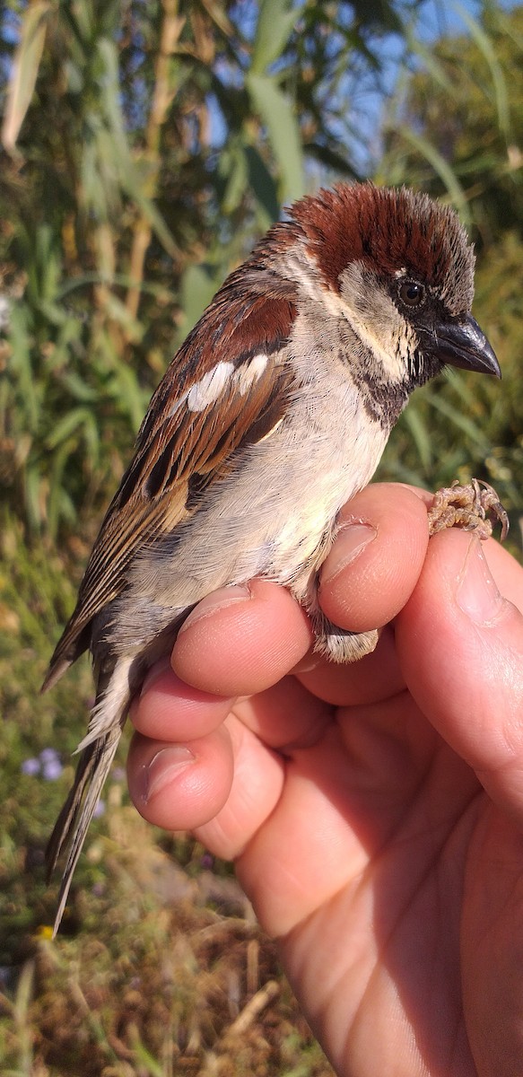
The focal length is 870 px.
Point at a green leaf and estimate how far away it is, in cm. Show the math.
Position in the image: (280, 131)
Endpoints: (260, 74), (300, 195)
Apparent size = √((300 - 260)² + (195 - 74)²) = 127 px
True size ≈ 10.0 cm
Depth = focal length × true size / apparent size = 870 × 10.0 / 127 = 68.5 cm
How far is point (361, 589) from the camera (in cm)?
49.2
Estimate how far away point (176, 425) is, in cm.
57.3
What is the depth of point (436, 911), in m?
0.519
